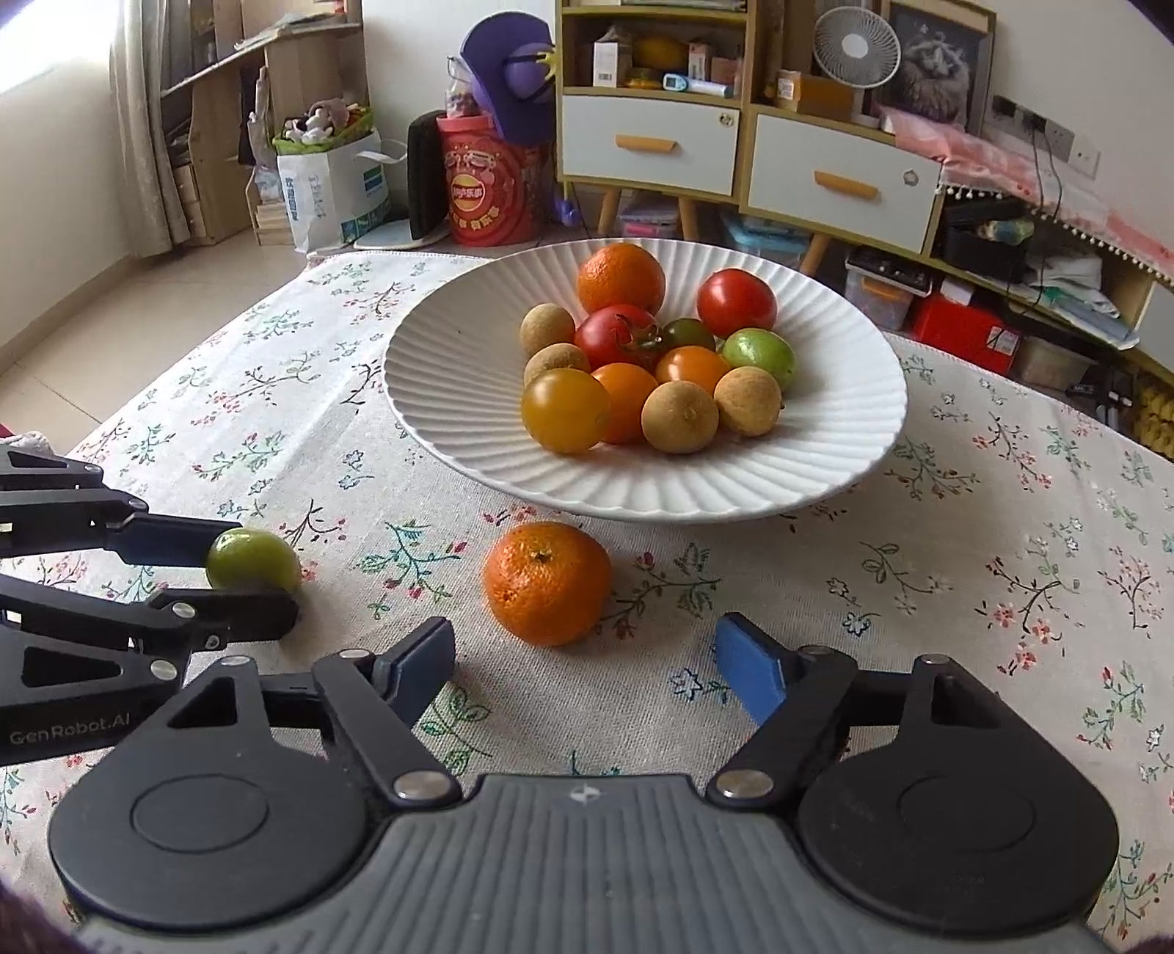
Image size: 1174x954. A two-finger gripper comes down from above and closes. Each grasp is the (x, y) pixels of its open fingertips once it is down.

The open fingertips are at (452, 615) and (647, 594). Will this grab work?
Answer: Yes

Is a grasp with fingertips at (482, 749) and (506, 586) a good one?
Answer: No

